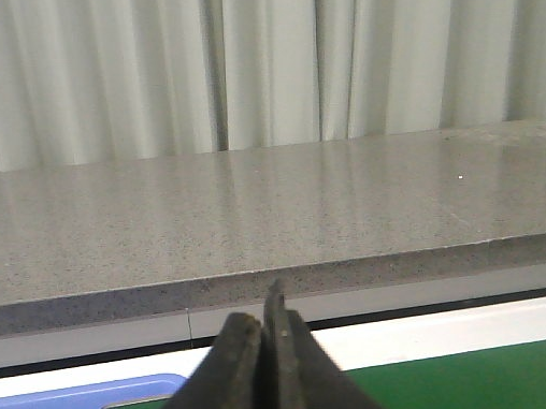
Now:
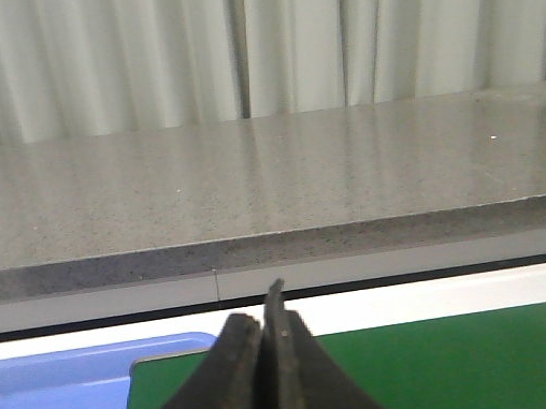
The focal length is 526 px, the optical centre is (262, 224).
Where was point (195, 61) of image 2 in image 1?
[172, 95]
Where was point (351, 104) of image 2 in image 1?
[326, 139]
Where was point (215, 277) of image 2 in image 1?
[188, 316]
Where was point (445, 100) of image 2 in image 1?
[415, 137]
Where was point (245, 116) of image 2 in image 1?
[222, 148]
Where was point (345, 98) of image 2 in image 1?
[320, 132]
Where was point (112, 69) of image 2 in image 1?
[89, 101]
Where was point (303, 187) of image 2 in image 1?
[277, 224]
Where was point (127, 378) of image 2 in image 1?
out of view
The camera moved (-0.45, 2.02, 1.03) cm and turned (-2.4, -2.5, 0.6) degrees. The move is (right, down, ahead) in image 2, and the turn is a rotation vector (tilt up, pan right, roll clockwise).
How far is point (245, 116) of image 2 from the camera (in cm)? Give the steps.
Same point in image 1: (222, 148)
Lens distortion: small
Without the rotation = (222, 148) rotated by (2.4, 2.5, -0.6) degrees = (244, 126)
Parallax in y = 126 − 116 = 10 px
Pixels from centre = 126 − 224 = -98 px
Depth = (focal length × move down − pixels from centre × move ahead) ÷ parallax = (526 × 2.02 − (-98) × 1.03) ÷ 10 = (1062.52 − (-100.94)) ÷ 10 = 1163.46 ÷ 10 = 116.3 cm
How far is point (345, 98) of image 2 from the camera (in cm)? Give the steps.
Same point in image 1: (320, 132)
Lens distortion: small
Without the rotation = (320, 132) rotated by (2.4, 2.5, -0.6) degrees = (343, 108)
Parallax in y = 108 − 98 = 10 px
Pixels from centre = 108 − 224 = -116 px
Depth = (focal length × move down − pixels from centre × move ahead) ÷ parallax = (526 × 2.02 − (-116) × 1.03) ÷ 10 = (1062.52 − (-119.48)) ÷ 10 = 1182 ÷ 10 = 118.2 cm
